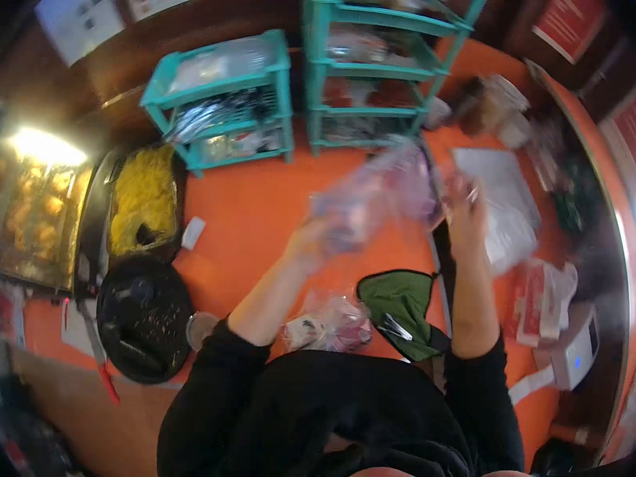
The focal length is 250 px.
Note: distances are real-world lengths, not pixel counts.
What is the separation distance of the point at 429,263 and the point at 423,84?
1.628ft

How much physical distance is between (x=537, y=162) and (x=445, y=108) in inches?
17.57

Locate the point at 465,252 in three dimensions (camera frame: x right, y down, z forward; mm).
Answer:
(185, 16, 267)

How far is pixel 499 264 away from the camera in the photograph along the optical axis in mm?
492

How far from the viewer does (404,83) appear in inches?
21.58

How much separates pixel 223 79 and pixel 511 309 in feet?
2.729

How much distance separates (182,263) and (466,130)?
35.93 inches

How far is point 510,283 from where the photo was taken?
47.6 centimetres

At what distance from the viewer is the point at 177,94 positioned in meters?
0.366

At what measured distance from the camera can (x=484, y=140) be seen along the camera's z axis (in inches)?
24.58

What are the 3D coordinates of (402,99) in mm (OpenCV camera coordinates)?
(222, -370, 544)

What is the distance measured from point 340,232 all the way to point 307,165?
360 mm

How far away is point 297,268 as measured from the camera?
0.350 metres

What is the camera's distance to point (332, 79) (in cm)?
55.9

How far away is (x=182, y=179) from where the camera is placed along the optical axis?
62.9 centimetres

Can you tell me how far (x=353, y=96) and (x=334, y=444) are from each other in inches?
27.49

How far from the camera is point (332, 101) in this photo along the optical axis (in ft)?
1.869

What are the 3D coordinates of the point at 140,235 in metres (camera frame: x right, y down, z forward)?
(-0.503, -0.012, 0.563)

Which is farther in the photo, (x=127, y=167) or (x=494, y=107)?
(x=127, y=167)
